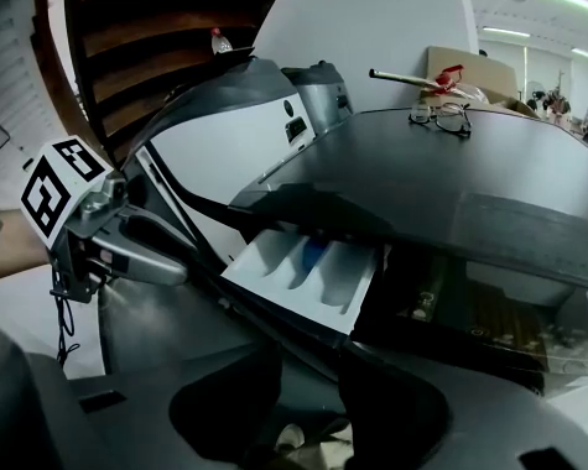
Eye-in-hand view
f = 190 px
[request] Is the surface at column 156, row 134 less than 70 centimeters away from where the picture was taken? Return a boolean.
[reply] true
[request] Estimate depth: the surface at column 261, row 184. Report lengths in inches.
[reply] 9.7 inches
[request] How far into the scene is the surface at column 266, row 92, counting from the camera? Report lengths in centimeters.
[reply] 43.0 centimeters
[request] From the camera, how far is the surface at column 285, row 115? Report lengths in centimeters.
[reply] 49.4 centimeters
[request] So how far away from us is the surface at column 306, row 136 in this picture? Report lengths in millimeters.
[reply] 598 millimeters
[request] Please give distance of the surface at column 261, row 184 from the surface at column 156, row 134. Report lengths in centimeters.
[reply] 39.7 centimeters
